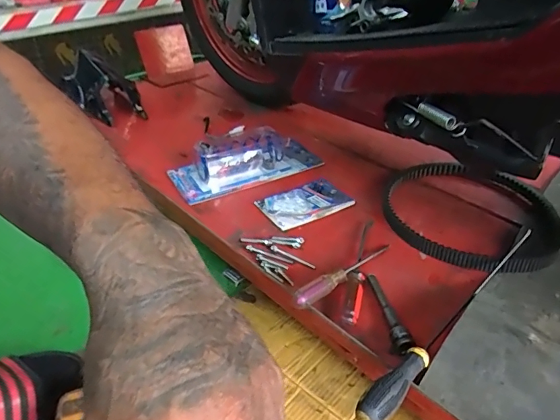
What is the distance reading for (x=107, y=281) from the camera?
21.3 cm

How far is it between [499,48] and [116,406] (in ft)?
1.32

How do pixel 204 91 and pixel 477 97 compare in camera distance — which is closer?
pixel 477 97

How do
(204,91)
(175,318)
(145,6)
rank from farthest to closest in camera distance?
(145,6), (204,91), (175,318)

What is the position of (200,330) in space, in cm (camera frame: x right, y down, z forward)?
(-3.4, 5.2, 19.6)

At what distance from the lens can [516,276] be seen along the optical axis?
570mm

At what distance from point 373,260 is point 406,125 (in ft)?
0.62

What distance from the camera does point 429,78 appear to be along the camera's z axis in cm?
47.8

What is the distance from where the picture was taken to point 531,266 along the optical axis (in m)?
0.58

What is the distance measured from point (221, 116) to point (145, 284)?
905 millimetres

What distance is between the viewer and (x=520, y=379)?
40.3 centimetres

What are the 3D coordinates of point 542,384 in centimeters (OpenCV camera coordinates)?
(24.3, 16.2, 40.0)

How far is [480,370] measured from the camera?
413mm

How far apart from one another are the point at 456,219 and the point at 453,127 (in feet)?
0.81

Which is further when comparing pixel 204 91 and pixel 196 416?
pixel 204 91

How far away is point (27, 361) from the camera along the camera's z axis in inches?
24.74

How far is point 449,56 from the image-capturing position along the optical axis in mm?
445

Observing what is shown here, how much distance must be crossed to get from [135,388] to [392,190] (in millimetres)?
616

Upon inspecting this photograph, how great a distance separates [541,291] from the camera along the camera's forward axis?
1.781 ft

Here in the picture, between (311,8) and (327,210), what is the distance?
1.027ft

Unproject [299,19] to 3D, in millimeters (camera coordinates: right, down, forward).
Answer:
(31, -303, 707)

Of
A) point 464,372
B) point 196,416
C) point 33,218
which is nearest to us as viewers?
point 196,416

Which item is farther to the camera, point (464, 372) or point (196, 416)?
point (464, 372)
